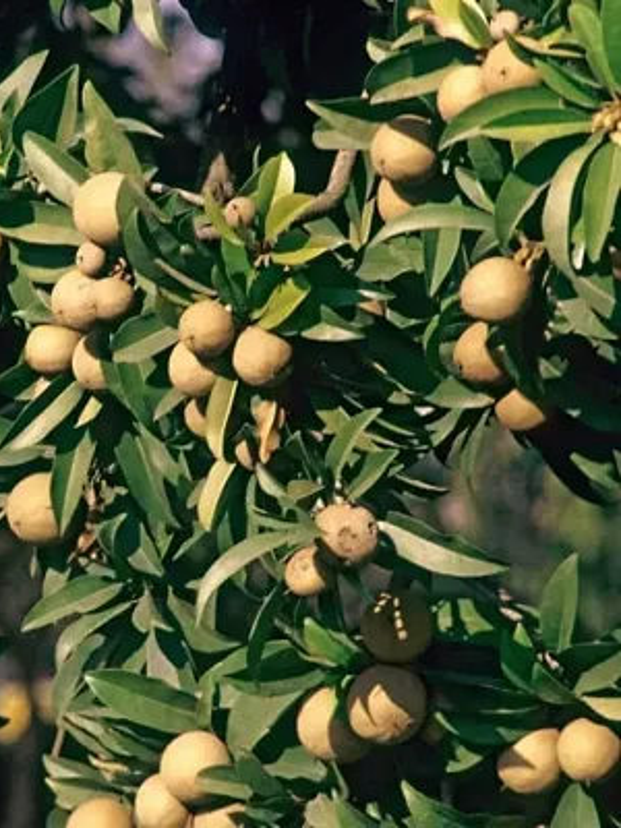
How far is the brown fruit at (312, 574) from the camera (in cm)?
557.8
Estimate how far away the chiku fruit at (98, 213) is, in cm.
567.8
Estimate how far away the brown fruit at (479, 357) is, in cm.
567.1
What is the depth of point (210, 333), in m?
5.606
